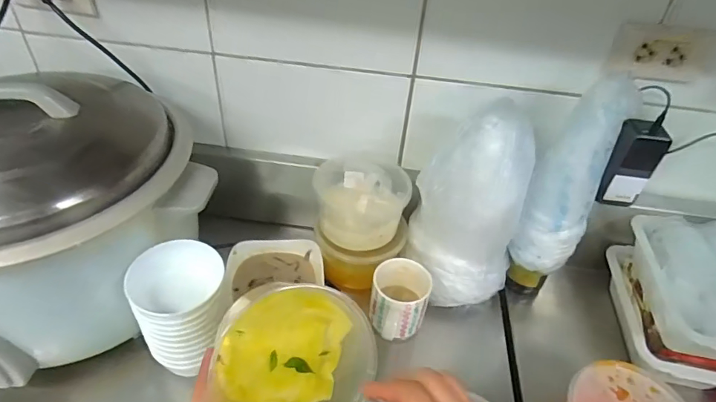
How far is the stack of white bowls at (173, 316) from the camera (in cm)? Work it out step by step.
Edge pixels: (182, 239), (182, 377)
Actual size ≈ 16.5 cm
Size in the image = 377 - 239 = 138 px
Focal length ≈ 450 px
Distance = focal length * actual size / size in the image = 450 * 16.5 / 138 = 53.8 cm
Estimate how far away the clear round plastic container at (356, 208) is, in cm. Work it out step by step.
Edge pixels: (312, 184), (412, 184)
Actual size ≈ 15.7 cm
Size in the image = 412 - 312 = 100 px
Distance = focal length * actual size / size in the image = 450 * 15.7 / 100 = 70.7 cm
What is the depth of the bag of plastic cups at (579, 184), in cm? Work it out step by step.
Edge pixels: (619, 74), (530, 270)
Actual size ≈ 29.9 cm
Size in the image = sqrt((619 - 530)^2 + (270 - 74)^2) = 215 px
Distance = focal length * actual size / size in the image = 450 * 29.9 / 215 = 62.6 cm
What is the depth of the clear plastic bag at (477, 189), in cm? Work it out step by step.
Edge pixels: (495, 100), (442, 307)
Actual size ≈ 30.6 cm
Size in the image = sqrt((495 - 442)^2 + (307 - 100)^2) = 214 px
Distance = focal length * actual size / size in the image = 450 * 30.6 / 214 = 64.3 cm
